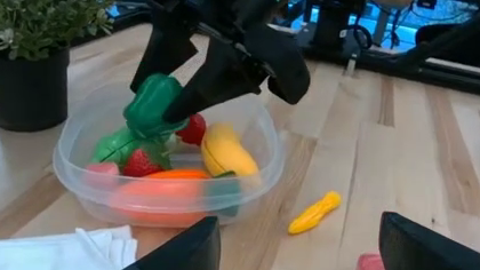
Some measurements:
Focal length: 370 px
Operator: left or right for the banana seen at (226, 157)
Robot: left
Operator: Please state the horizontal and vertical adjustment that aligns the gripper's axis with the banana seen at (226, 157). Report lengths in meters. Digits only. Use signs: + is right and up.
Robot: -0.043, -0.045
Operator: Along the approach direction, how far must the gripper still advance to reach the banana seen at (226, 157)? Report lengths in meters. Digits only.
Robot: 0.201
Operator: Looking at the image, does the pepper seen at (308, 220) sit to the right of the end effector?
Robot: Yes.
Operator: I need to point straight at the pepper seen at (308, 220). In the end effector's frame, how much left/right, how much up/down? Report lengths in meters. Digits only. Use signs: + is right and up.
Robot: 0.025, -0.089
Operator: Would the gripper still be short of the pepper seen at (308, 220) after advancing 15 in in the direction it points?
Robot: No.
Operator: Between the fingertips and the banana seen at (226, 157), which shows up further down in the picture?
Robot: The fingertips.
